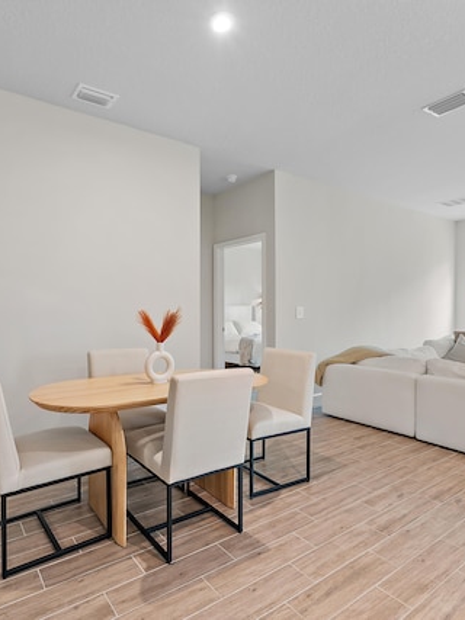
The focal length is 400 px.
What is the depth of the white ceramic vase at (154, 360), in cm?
237.1
